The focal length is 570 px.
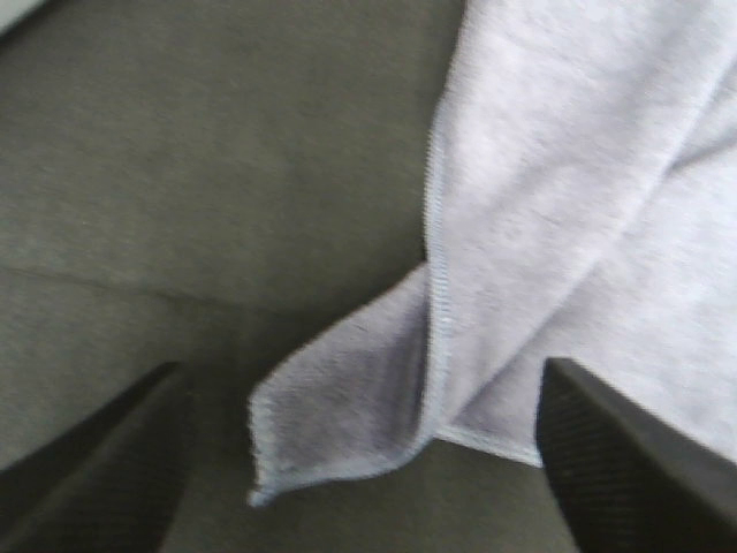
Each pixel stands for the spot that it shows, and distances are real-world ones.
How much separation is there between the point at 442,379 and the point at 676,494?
0.345 ft

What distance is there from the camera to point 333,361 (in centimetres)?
17.6

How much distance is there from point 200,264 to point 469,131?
110 millimetres

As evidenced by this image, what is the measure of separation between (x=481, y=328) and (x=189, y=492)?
0.332 feet

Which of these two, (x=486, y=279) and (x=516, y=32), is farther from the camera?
(x=516, y=32)

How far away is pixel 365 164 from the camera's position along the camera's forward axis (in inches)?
8.17

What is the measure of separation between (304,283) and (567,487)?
108 millimetres

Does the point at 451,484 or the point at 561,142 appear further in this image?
the point at 561,142

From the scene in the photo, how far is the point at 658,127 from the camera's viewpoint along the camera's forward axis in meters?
0.22

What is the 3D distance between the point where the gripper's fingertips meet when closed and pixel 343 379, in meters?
0.06

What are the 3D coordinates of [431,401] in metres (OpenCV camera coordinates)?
(0.020, 0.046, 0.176)

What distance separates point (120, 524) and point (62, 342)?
0.10 m

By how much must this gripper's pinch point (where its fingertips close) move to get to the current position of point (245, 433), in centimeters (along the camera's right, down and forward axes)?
(-3.7, 2.5, 5.5)

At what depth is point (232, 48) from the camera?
0.677 feet

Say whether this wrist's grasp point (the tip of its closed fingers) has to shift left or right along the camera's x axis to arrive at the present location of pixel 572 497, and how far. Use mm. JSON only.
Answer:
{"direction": "right", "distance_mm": 38}

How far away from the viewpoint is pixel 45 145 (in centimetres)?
18.3

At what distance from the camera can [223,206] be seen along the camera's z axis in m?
0.19

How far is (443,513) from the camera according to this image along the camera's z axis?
18.4 cm

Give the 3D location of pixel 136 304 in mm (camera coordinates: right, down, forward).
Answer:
(-72, 17, 178)

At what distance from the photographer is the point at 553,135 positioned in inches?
8.76

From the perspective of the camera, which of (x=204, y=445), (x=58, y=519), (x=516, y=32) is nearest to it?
(x=58, y=519)

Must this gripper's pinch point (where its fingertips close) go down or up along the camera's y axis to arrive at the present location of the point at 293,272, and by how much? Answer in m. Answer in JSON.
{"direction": "up", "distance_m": 0.025}

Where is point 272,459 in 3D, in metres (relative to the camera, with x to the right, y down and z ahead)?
(-0.027, 0.060, 0.164)

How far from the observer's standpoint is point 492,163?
0.699ft

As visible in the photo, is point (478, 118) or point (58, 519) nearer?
point (58, 519)

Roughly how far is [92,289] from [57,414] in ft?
0.12

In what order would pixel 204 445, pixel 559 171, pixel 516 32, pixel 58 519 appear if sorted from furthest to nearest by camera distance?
pixel 516 32 > pixel 559 171 > pixel 204 445 > pixel 58 519
